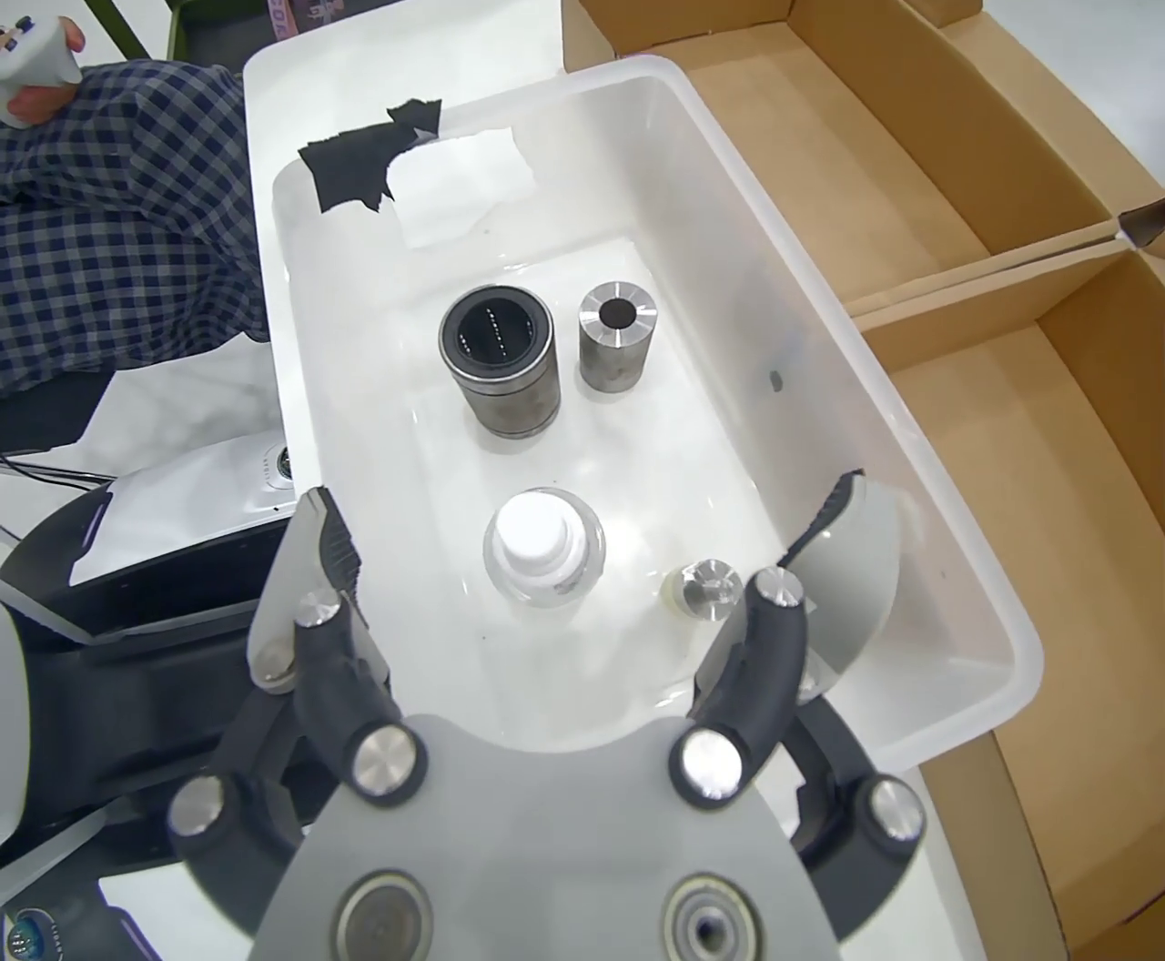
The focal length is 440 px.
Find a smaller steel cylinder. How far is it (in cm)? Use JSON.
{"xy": [618, 336], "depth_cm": 20.8}
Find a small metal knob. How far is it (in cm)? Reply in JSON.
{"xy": [710, 586], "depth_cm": 17.4}
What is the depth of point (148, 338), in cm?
46.2
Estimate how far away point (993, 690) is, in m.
0.12
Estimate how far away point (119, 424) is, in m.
0.90
